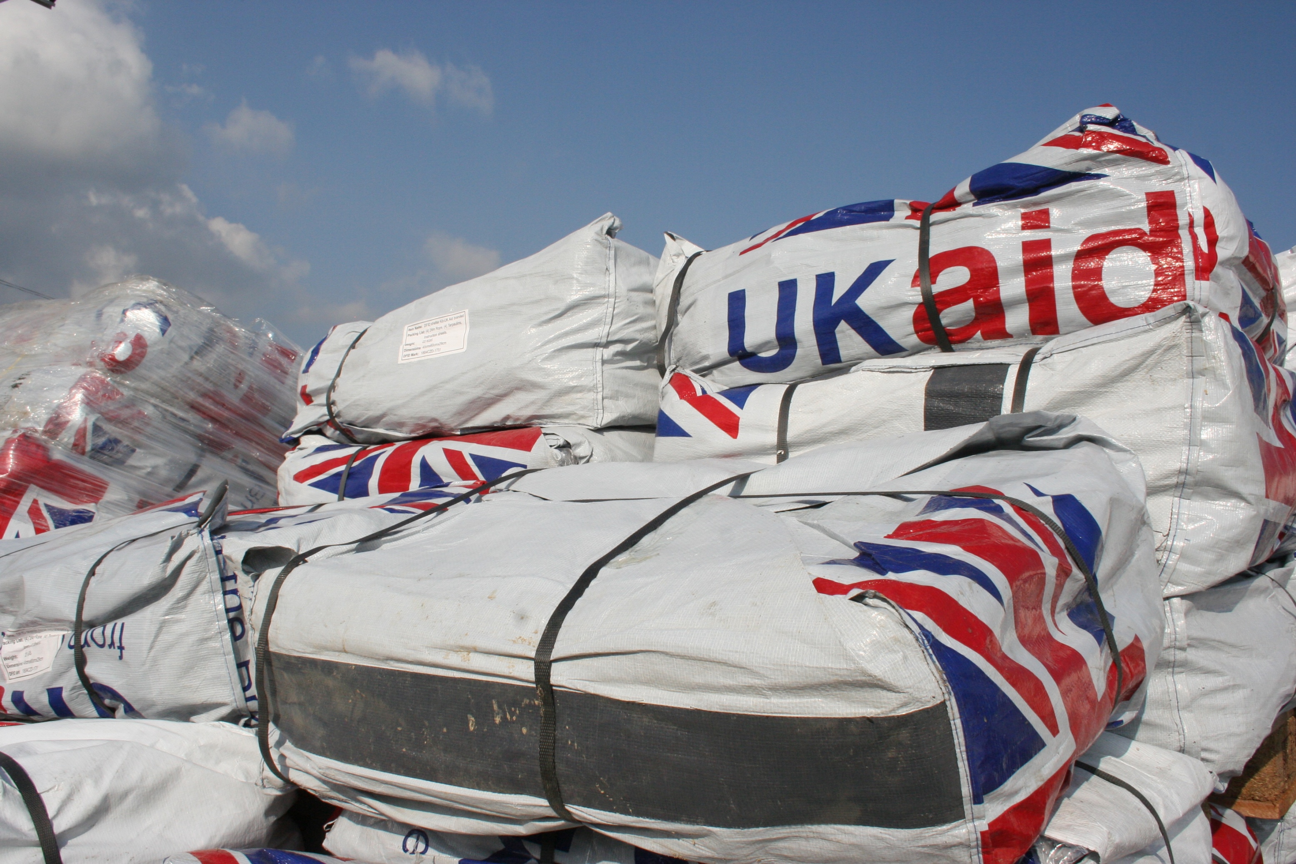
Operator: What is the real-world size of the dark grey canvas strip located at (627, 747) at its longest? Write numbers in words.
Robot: seventy-seven centimetres
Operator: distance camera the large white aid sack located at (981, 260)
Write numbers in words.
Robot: one hundred eighty-nine centimetres
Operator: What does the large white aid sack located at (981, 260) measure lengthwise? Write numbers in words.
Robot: one hundred sixteen centimetres
